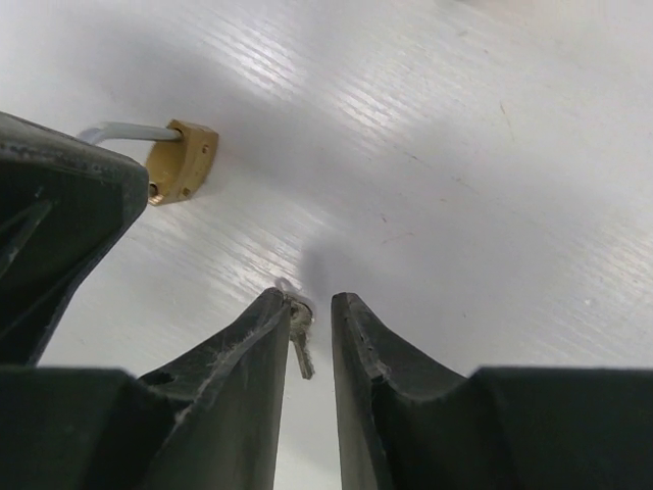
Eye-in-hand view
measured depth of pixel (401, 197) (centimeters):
15.9
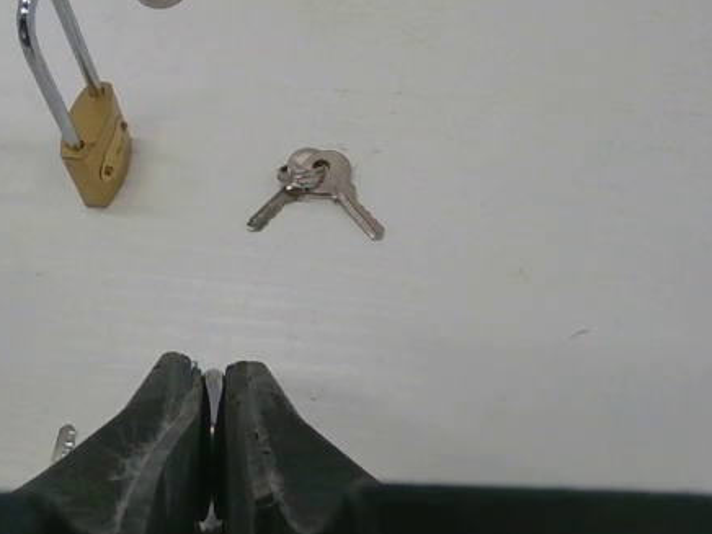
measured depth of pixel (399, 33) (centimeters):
25.3
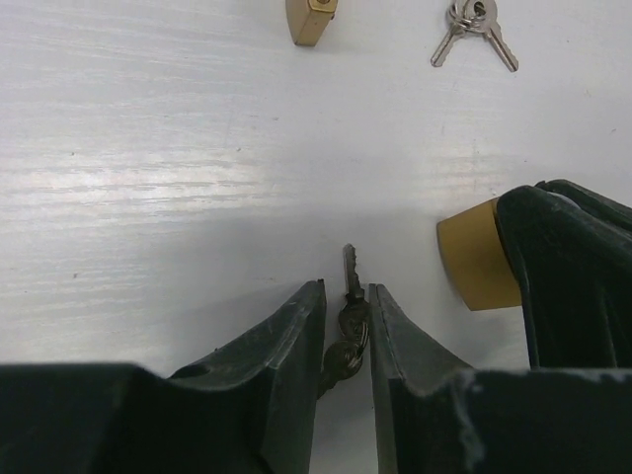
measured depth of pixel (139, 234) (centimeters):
14.1
